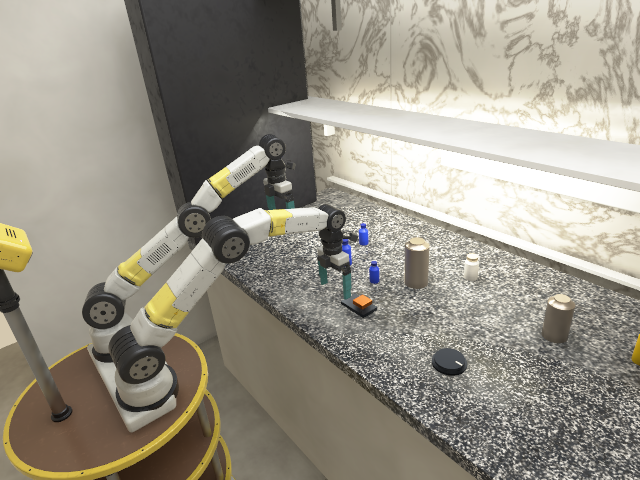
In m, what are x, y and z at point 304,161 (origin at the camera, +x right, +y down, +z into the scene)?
(-0.084, -0.424, 2.401)

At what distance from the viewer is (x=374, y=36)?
2219 mm

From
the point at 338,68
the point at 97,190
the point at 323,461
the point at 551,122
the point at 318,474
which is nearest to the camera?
the point at 551,122

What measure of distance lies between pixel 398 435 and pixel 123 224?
1758 mm

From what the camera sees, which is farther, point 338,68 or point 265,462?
point 338,68

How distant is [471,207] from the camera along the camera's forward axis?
2.119 m

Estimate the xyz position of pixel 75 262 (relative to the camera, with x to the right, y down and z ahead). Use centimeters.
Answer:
(-124.2, 11.4, 226.0)

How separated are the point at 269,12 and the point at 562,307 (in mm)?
1694

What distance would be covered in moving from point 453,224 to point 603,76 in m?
0.870

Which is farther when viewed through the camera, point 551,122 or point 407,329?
point 551,122

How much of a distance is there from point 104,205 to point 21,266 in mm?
1308

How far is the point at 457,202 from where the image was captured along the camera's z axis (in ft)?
7.132

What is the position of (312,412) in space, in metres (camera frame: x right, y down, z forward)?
(-0.031, 0.704, 1.817)

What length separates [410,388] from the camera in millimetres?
1278

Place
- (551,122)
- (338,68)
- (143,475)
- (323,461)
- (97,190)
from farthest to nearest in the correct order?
(338,68), (97,190), (323,461), (551,122), (143,475)

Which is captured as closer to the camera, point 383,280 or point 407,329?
point 407,329

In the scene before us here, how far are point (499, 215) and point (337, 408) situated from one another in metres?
1.114

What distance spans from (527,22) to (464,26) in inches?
10.63

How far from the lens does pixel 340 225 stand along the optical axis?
1.375 metres

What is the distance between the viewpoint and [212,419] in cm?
152.0

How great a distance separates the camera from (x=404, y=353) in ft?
4.613

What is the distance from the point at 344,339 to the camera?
1.487m

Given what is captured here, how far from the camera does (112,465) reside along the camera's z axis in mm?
1134
